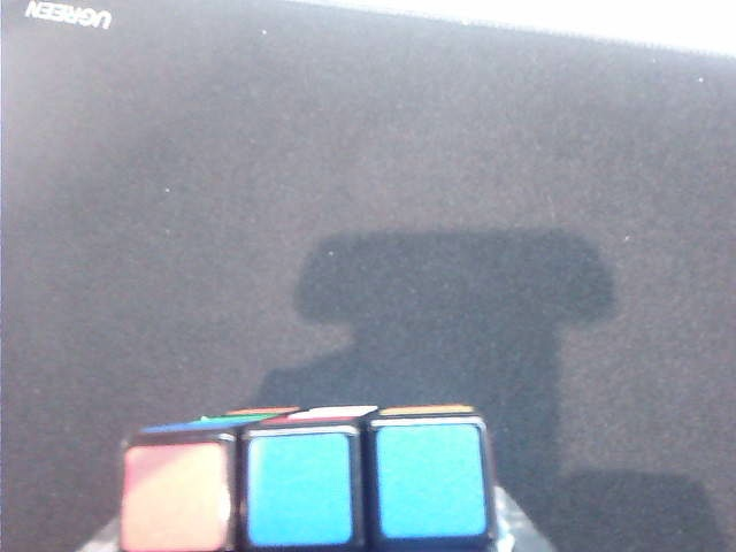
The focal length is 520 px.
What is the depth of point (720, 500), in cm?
12.2
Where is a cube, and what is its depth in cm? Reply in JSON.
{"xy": [430, 470], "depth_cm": 8.2}
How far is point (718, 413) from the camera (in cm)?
12.6
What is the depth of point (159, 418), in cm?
15.1
